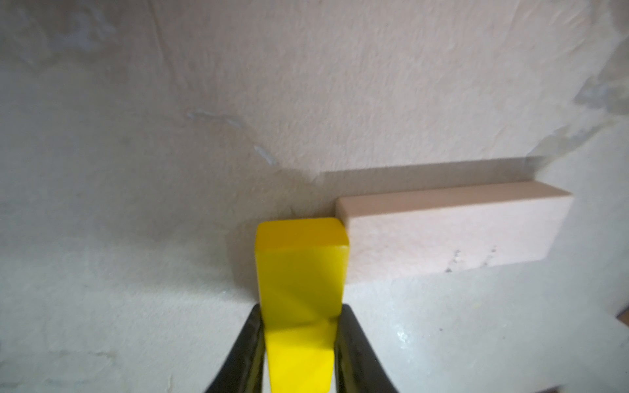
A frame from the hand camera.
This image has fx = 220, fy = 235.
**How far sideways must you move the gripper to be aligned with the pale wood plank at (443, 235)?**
right 0.051 m

